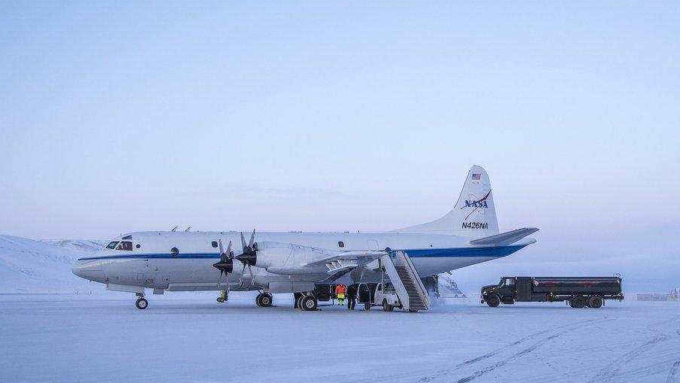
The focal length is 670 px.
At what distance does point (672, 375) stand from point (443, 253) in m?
28.3

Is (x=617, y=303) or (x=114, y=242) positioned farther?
(x=617, y=303)

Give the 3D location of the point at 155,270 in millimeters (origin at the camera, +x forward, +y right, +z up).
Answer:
(35877, -9843, -4200)

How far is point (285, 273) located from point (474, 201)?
15.2 meters

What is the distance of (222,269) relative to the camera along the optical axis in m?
34.5

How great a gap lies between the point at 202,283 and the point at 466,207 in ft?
56.1

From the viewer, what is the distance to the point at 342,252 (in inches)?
1437

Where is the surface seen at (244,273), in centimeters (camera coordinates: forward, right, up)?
(3542, -502, -431)

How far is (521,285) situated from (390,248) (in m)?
8.70

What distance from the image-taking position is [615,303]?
49333mm

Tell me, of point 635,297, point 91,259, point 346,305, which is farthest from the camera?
point 635,297

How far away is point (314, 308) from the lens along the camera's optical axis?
35.6 m

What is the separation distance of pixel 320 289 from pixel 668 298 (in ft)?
128

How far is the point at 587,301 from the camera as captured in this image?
41.4 metres

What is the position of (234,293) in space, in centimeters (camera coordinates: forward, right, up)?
(7341, -1147, -1114)

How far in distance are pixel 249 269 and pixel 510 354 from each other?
2018 cm

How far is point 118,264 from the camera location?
3535cm

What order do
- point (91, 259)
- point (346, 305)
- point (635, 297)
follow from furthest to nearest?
point (635, 297) > point (346, 305) > point (91, 259)

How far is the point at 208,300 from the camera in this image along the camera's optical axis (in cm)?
5518

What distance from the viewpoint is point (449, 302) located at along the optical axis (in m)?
49.4

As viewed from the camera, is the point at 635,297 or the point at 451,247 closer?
the point at 451,247

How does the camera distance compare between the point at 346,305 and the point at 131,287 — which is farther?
the point at 346,305

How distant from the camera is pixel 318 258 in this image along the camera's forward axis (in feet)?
111
